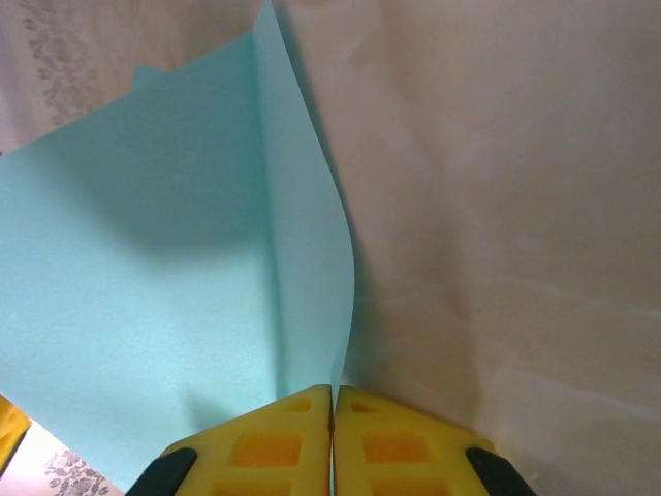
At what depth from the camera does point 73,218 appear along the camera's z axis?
0.10 meters

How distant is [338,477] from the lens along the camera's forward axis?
0.06 meters

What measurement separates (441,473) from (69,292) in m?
0.10

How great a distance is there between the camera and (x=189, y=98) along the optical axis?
9.6cm

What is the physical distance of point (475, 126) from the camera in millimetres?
55

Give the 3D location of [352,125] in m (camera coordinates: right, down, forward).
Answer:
(0.004, -0.023, 0.073)

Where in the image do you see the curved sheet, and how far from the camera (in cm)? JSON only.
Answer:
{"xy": [155, 269], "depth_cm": 11.0}

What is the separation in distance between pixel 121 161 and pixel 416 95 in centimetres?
7.6

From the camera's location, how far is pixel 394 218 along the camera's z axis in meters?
0.07

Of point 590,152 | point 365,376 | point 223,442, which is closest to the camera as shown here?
point 590,152

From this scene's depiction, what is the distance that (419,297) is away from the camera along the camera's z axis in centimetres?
7.1

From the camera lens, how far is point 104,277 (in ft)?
0.36

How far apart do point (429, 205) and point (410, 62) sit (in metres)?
0.02

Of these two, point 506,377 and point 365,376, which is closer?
point 506,377

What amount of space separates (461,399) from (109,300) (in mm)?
95

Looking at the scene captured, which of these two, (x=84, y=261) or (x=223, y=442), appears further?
(x=84, y=261)

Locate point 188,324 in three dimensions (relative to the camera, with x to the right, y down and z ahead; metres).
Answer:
(-0.040, 0.020, 0.114)

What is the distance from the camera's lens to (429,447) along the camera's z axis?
0.07 meters
